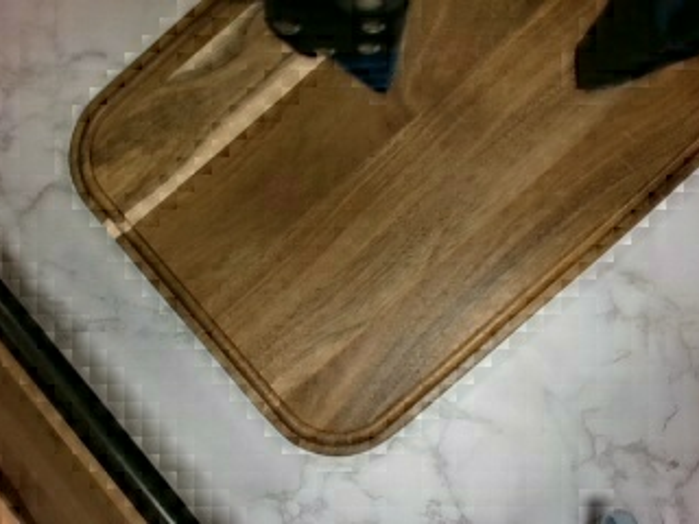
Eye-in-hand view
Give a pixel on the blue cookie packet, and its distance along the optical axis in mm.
no blue cookie packet in view
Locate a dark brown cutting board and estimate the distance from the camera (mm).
(394, 230), 454 mm
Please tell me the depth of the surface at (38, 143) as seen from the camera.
490 mm
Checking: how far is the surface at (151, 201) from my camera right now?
468 mm
